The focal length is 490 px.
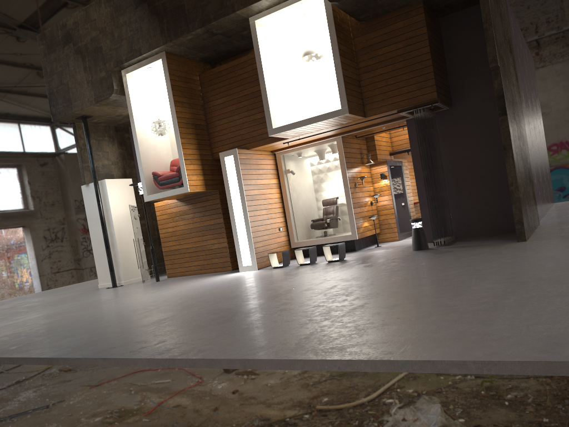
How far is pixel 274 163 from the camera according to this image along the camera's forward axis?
1365 centimetres

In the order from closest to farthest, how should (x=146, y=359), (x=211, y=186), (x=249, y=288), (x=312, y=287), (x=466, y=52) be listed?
(x=146, y=359) < (x=312, y=287) < (x=249, y=288) < (x=466, y=52) < (x=211, y=186)

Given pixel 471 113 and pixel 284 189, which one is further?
pixel 284 189

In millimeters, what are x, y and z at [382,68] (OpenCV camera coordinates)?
(2116, -3666, 10617)

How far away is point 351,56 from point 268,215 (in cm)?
451

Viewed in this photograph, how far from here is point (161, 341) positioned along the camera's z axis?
218 inches

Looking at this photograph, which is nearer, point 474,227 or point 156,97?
point 474,227

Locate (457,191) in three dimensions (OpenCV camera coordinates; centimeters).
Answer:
(403, -108, 1147)

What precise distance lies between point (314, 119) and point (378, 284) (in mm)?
4848

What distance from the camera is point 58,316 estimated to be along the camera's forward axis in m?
9.61

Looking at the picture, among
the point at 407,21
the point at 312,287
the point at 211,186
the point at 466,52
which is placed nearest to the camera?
the point at 312,287

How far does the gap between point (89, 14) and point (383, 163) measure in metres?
8.88

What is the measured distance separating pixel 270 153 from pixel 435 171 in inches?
187

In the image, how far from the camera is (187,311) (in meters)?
7.46

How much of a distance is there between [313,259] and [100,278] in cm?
740

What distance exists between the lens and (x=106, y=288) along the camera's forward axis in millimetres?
14589

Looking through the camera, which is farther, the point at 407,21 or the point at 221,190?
the point at 221,190

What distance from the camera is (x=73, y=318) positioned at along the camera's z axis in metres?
8.96

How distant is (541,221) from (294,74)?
7.38 meters

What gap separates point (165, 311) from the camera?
7901 mm

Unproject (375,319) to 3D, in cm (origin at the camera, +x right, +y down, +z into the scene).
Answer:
(90, 80, 487)

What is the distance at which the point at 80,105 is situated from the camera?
13.6 m

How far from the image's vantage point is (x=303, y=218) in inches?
563
